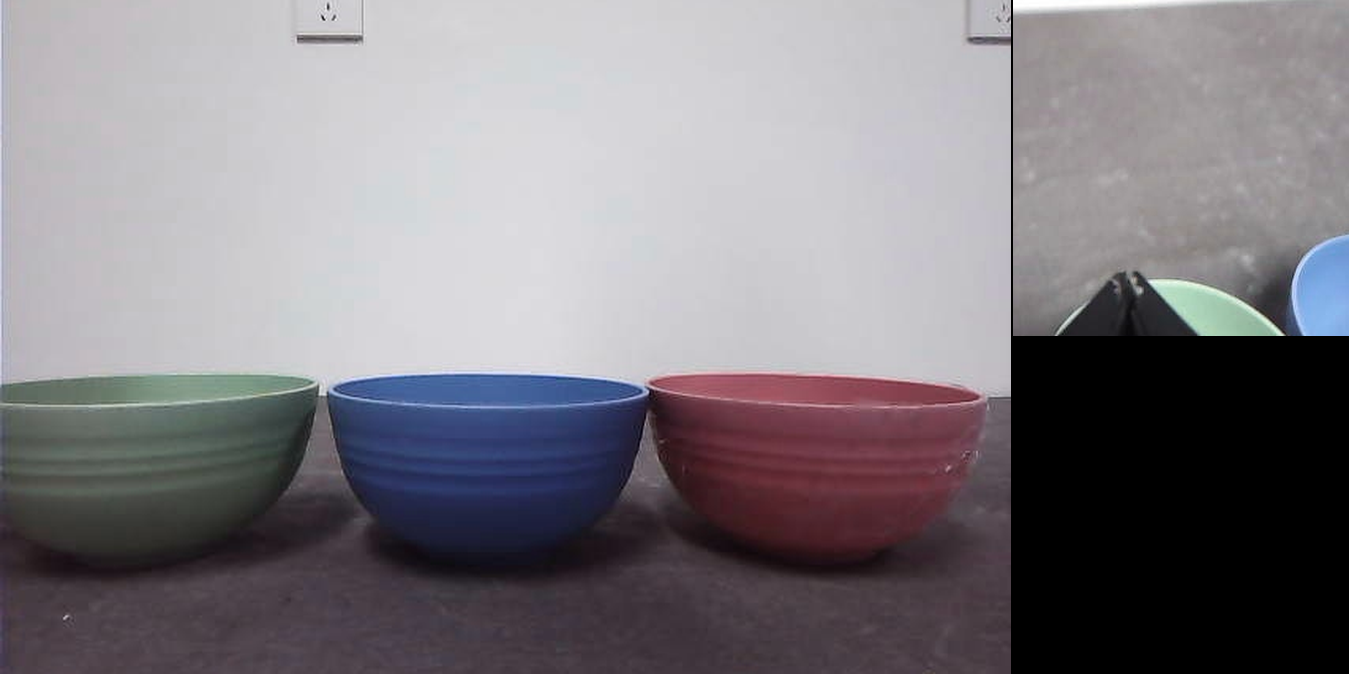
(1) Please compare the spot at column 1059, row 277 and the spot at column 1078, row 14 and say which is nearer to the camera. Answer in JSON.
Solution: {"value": "spot at column 1059, row 277"}
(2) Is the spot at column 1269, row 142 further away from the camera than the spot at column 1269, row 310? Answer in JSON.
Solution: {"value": true}
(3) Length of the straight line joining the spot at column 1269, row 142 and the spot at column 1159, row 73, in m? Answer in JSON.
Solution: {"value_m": 0.167}
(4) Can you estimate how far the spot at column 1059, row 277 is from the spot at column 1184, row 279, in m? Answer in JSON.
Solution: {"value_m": 0.097}
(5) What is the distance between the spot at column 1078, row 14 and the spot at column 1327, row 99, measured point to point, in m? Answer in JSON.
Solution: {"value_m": 0.352}
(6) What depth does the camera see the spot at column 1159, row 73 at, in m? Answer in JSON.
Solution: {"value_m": 0.683}
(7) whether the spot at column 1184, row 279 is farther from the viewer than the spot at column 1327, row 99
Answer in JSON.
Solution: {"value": false}
